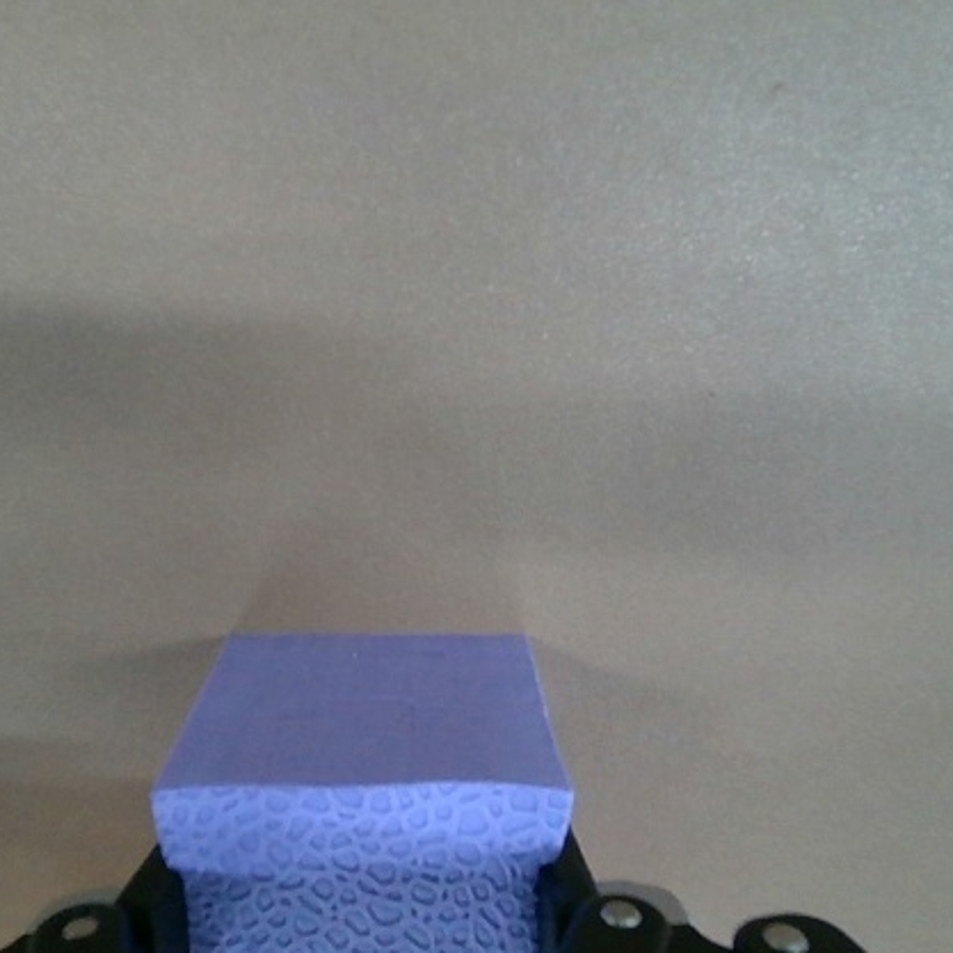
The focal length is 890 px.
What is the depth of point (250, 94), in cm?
15.4
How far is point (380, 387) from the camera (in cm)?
16.6
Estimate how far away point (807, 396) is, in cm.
16.8
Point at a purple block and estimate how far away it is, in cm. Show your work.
Pixel: (362, 803)
Edges: (163, 845), (558, 845)
Apparent size = 558 - 163 = 395 px
Physical size ≈ 5.7 cm
Depth = focal length * physical size / apparent size = 890 * 5.7 / 395 = 12.8 cm
